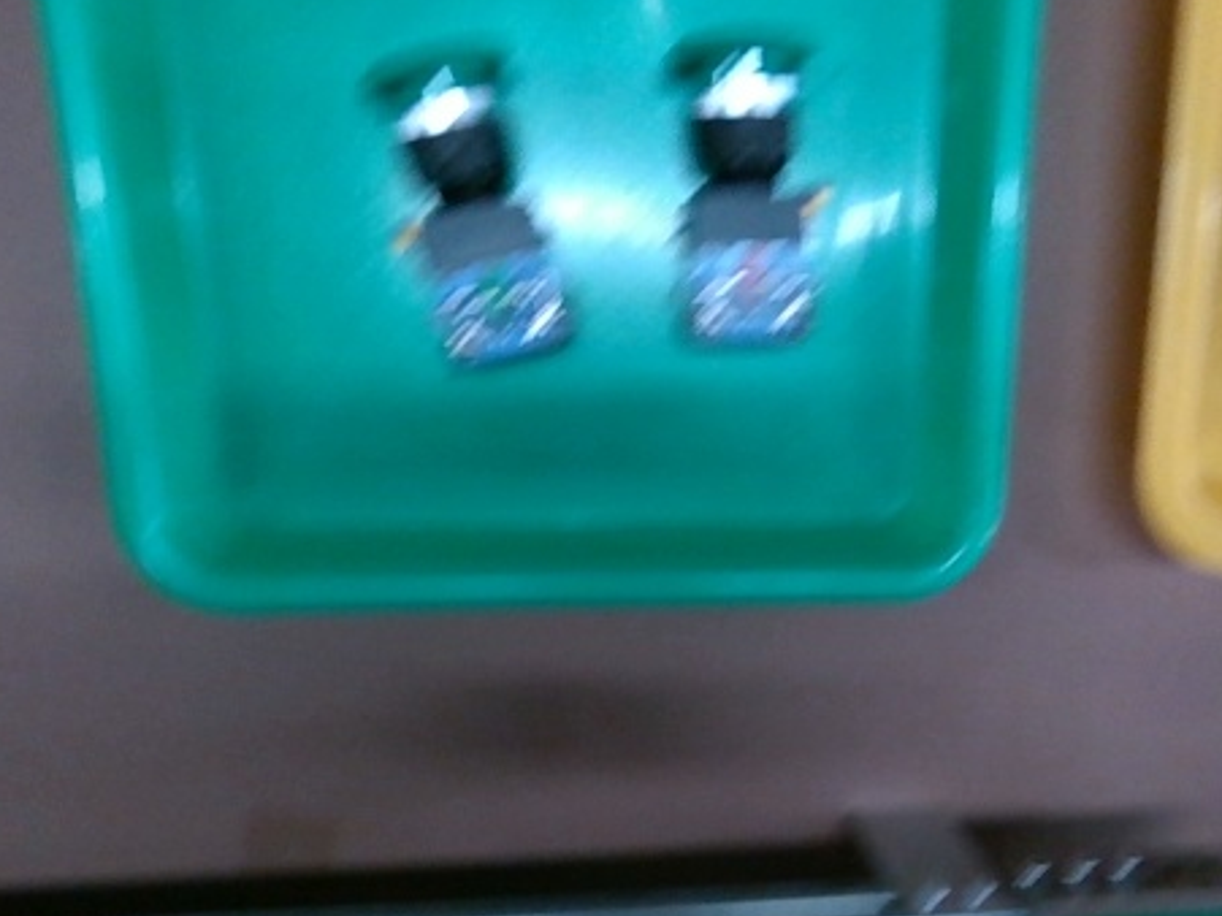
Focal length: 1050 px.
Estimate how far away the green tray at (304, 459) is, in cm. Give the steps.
True span ≈ 25.1 cm
Edge pixels: (85, 283), (1017, 283)
Apparent span = 1017 - 85 = 932 px
Distance from the camera = focal length * true span / apparent span = 1050 * 25.1 / 932 = 28.3 cm
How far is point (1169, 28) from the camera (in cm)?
30.3
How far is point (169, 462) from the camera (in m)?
0.291
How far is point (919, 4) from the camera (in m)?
0.295
